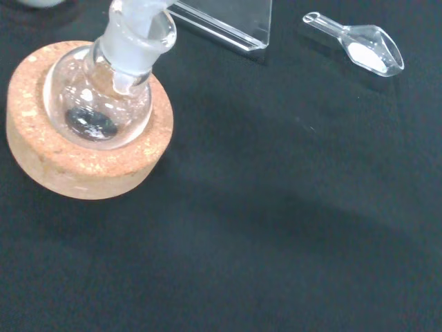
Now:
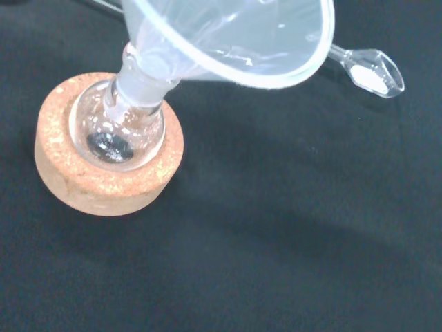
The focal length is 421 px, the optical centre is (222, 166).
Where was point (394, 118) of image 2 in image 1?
[393, 98]
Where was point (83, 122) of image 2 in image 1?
[60, 95]
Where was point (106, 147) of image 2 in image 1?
[85, 123]
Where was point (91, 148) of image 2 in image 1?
[69, 124]
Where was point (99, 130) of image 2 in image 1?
[77, 102]
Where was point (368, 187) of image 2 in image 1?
[369, 168]
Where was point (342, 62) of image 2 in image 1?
[340, 38]
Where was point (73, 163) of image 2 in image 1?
[48, 139]
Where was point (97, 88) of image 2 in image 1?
[74, 56]
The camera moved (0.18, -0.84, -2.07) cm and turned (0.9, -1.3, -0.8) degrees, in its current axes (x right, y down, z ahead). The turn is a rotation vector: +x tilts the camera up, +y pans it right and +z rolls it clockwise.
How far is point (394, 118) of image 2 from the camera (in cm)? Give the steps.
Match in image 1: (393, 98)
Lens distortion: small
Corrected for the turn = (393, 98) rotated by (-0.9, 1.3, 0.8) degrees = (405, 107)
Disparity in x = 405 − 394 = 11 px
Pixels from centre = 405 − 222 = 183 px
Depth = (focal length × move right − pixels from centre × move ahead) ÷ disparity = (421 × 0.18 − 183 × (-2.07)) ÷ 11 = (75.78 − (-378.81)) ÷ 11 = 454.59 ÷ 11 = 41.3 cm
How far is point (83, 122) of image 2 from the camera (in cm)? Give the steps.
Match in image 1: (60, 95)
Lens distortion: small
Corrected for the turn = (60, 95) rotated by (-0.9, 1.3, 0.8) degrees = (72, 100)
Disparity in y = 100 − 122 = -22 px
Pixels from centre = 100 − 166 = -66 px
Depth = (focal length × move down − pixels from centre × move ahead) ÷ disparity = (421 × (-0.84) − (-66) × (-2.07)) ÷ (-22) = (-353.64 − 136.62) ÷ (-22) = -490.26 ÷ (-22) = 22.3 cm
